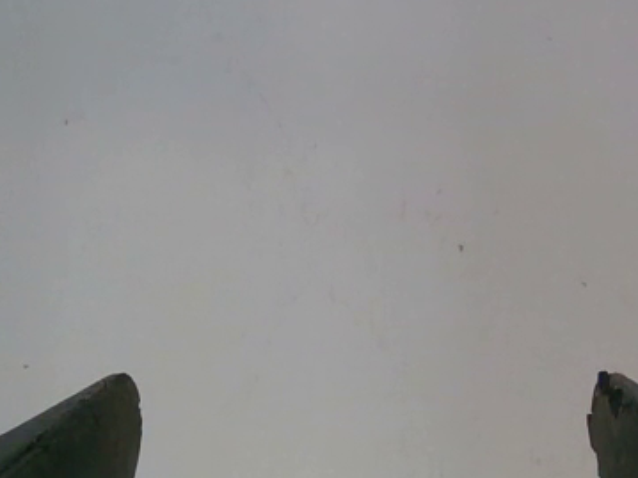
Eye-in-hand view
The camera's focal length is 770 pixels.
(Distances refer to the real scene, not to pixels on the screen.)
[request] How long would a straight line from the spot at pixel (x=526, y=354) to the spot at pixel (x=77, y=55) be?
[reply] approx. 24.5 cm
[request] what is distance of the spot at pixel (x=283, y=299) to the camera
[reply] approx. 34.5 cm
[request] Give me the direct distance from the spot at pixel (x=478, y=359) to the spot at pixel (x=598, y=276).
[reply] approx. 7.6 cm
[request] Depth of the spot at pixel (x=478, y=359) from the viewer?
[reply] approx. 35.6 cm
[request] For the log: distance between the spot at pixel (x=256, y=185) and the spot at pixel (x=262, y=112)?
[reply] approx. 3.4 cm
[request] What's the distance from my viewpoint to the spot at pixel (x=598, y=276)?
[reply] approx. 37.2 cm
